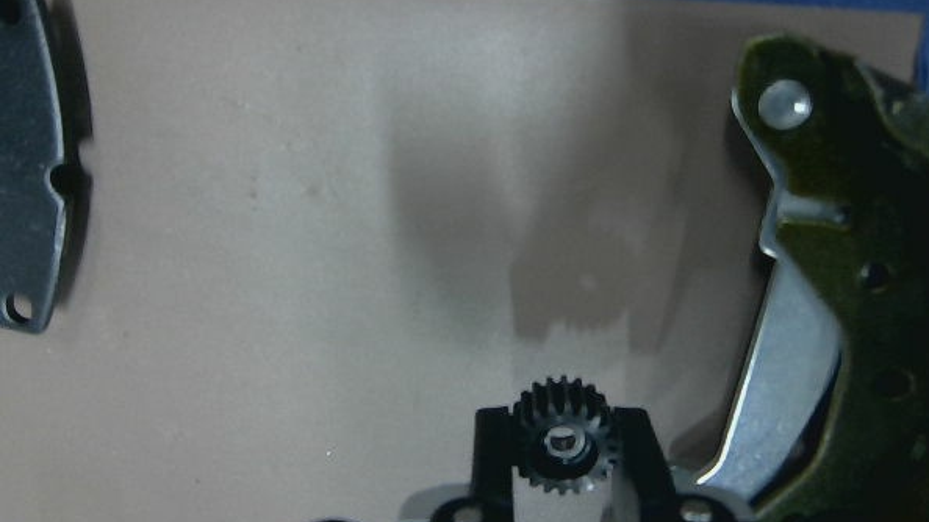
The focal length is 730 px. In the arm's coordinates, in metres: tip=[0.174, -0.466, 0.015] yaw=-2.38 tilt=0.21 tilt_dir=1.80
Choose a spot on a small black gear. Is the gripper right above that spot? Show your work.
Small black gear: pixel (565, 432)
Spot straight below the gripper: (564, 398)
Offset right in the picture ≈ 0.001 m
Offset up in the picture ≈ 0.014 m, after correcting for the viewing angle (in raw pixels, the point is below the landing spot)
Picture right, in the arm's axes = (cos(yaw), sin(yaw)) = (cos(-2.38), sin(-2.38)) = (-0.724, -0.690)
Picture up, in the arm's axes = (-sin(yaw), cos(yaw)) = (0.690, -0.724)
Move = offset right × picture right + offset up × picture up = 0.001 × (-0.724, -0.690) + 0.014 × (0.690, -0.724) = (0.009, -0.011) m
Target = tip + move = (0.174, -0.466) + (0.009, -0.011) = (0.183, -0.477) m
Distance to move = √(0.009² + (-0.011)²) = 0.014 m
Lined up (within 0.02 m)? 0.014 < 0.02, so yes
